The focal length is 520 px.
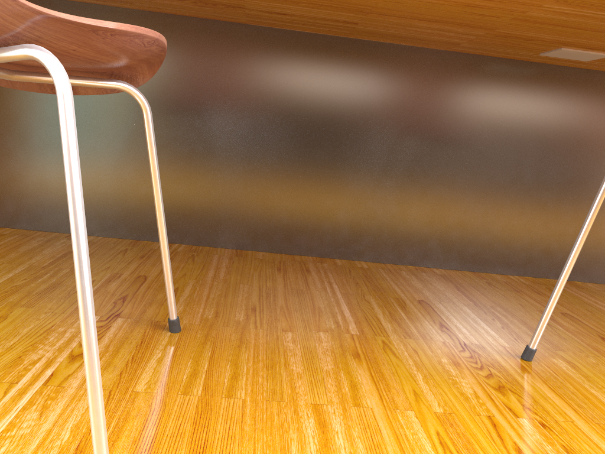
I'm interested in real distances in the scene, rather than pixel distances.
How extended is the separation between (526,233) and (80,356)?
45.6 inches

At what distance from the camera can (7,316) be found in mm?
784

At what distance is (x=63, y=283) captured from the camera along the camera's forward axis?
96 cm

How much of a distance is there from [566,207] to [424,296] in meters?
0.55

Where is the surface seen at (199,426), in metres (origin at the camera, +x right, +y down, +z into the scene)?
(-0.11, 0.21, 0.56)

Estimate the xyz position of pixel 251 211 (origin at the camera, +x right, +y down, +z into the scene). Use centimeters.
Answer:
(-13, -4, 135)

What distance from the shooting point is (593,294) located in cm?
133

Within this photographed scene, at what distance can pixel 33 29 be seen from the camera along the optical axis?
43 cm

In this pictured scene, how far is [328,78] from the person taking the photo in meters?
1.30

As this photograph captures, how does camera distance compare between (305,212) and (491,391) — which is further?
(305,212)

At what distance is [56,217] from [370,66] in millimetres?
870

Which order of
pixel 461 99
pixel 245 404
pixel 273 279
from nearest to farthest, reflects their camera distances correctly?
pixel 245 404, pixel 273 279, pixel 461 99

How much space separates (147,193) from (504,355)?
907mm

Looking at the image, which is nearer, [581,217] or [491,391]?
[491,391]

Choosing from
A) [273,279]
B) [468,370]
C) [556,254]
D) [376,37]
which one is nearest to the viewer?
[468,370]

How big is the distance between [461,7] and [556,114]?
0.60m

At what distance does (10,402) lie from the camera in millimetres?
565

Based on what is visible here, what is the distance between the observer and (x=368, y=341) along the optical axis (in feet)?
2.79

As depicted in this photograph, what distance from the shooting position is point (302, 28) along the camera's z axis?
1.23 meters

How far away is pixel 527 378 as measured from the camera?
779 mm

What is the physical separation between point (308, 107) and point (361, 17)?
0.30 m

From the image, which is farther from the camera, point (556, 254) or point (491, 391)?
point (556, 254)

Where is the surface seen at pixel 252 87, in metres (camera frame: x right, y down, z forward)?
(-0.12, -0.34, 1.29)
